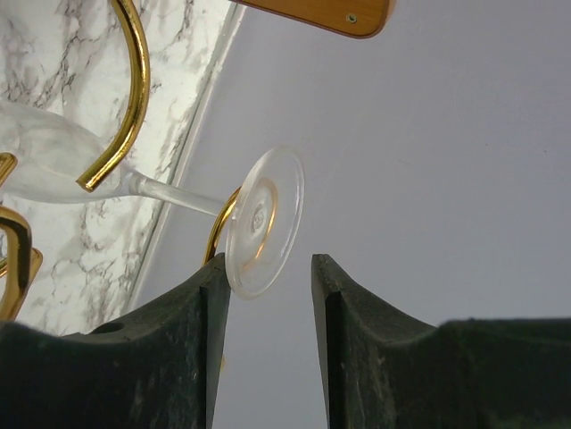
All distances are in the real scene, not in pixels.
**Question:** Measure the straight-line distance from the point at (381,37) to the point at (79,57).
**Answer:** approx. 378 millimeters

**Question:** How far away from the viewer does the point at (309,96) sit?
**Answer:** approx. 525 millimeters

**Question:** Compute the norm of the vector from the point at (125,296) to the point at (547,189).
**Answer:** approx. 649 millimeters

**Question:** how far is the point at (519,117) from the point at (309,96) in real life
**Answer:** approx. 278 millimeters

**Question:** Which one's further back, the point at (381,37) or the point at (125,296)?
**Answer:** the point at (125,296)

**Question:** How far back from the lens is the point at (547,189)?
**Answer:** approx. 420 millimeters

